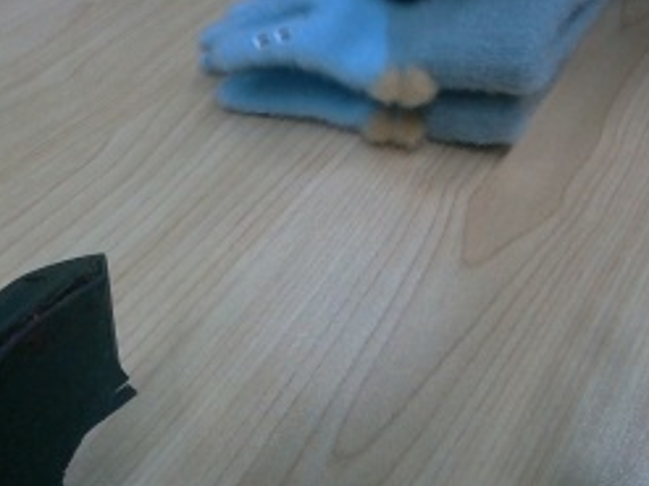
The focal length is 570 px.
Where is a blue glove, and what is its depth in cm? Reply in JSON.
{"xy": [466, 119], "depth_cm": 16.7}
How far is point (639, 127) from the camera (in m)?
0.172
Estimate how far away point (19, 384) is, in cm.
6.4
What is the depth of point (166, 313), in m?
0.146
